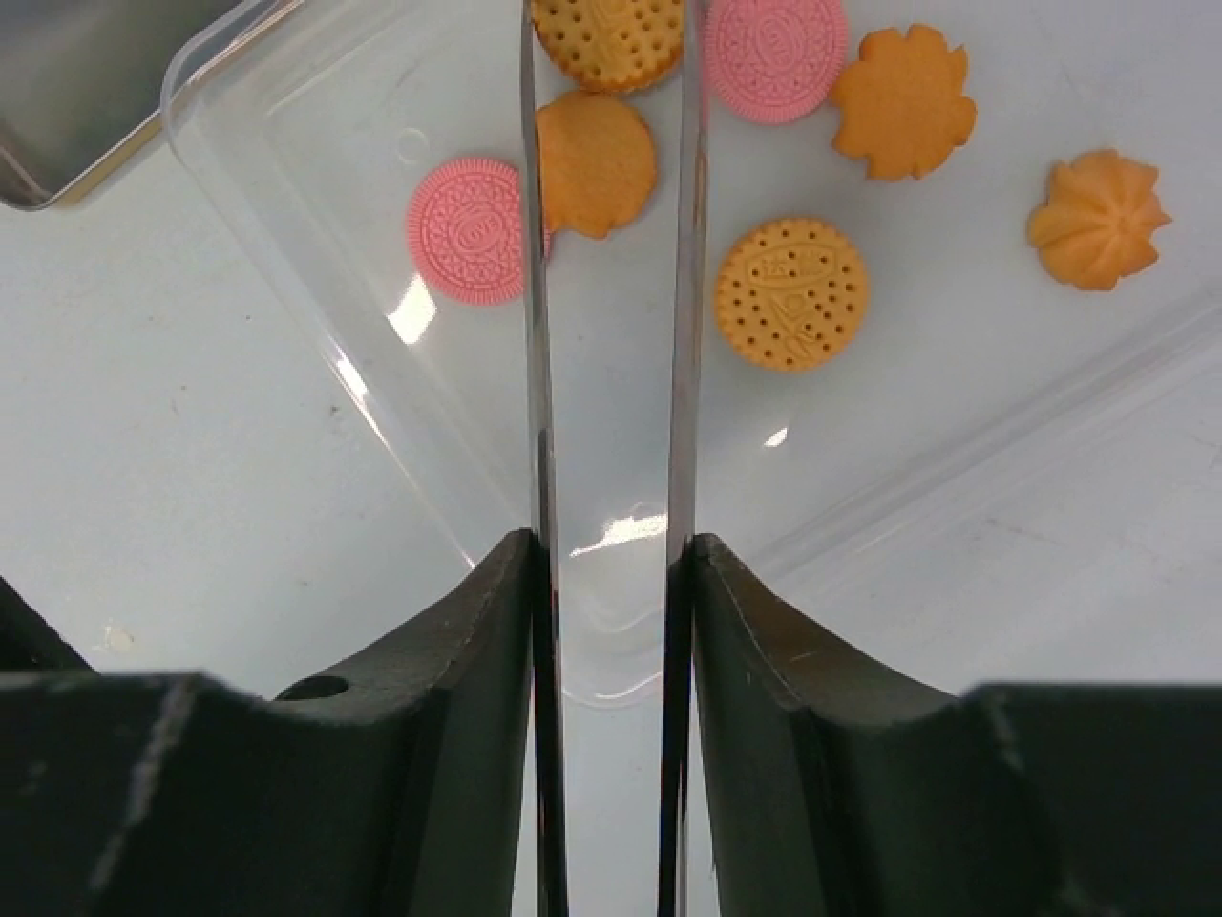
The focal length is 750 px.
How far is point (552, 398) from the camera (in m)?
0.252
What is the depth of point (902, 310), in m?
0.248
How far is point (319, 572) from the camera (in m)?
0.266
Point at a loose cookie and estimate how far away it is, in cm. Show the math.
Position in the image: (791, 293)
Opposite edges: (791, 218), (791, 371)
Size in the image = 371 - 218 = 153 px
Real size ≈ 4.7 cm
Distance from the camera = focal length × real size / size in the image = 750 × 4.7 / 153 = 23.0 cm
